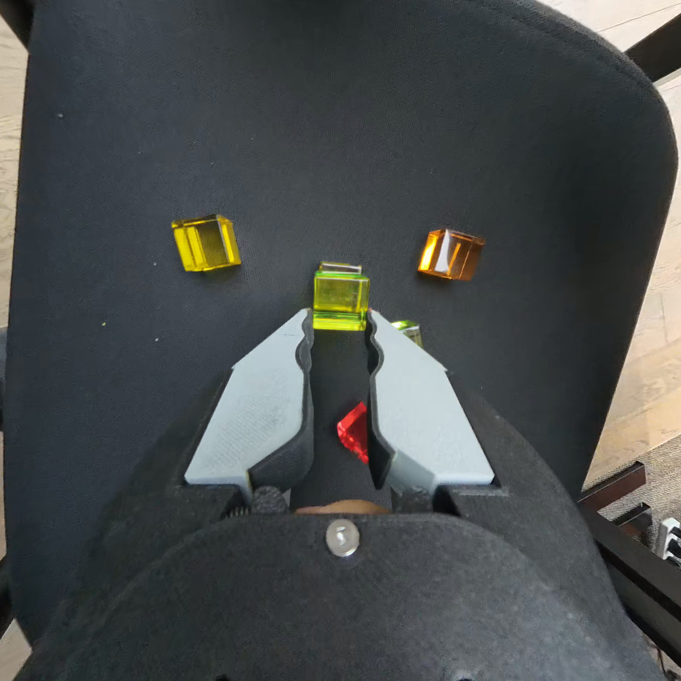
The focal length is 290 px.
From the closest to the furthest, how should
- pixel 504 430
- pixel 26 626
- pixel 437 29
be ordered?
pixel 504 430
pixel 437 29
pixel 26 626

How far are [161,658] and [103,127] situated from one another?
22.3 cm

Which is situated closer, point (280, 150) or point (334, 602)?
point (334, 602)

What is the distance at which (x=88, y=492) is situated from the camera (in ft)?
0.617

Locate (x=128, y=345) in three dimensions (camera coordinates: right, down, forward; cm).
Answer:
(-13.3, 0.3, 18.0)

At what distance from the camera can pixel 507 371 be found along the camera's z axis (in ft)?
0.693

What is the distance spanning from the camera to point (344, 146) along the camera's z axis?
0.547ft

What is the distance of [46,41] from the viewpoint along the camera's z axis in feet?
0.481

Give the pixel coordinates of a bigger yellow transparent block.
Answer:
(206, 243)

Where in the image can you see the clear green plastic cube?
(341, 299)

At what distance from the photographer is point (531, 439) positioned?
228mm

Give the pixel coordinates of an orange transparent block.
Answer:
(451, 254)

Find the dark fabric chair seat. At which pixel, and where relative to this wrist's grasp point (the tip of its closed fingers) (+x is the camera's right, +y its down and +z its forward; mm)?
[331, 129], offset (-5, -107, 11)

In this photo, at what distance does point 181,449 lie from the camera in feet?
0.225

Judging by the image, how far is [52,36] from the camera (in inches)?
5.75

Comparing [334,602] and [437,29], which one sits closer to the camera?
[334,602]

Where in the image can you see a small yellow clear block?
(339,266)

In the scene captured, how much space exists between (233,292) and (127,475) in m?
0.141

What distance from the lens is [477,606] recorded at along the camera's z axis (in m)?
0.042

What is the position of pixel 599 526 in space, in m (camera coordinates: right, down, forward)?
(0.724, 0.520, 0.798)

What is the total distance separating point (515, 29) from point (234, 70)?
158 millimetres

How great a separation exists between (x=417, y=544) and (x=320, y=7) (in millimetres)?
233
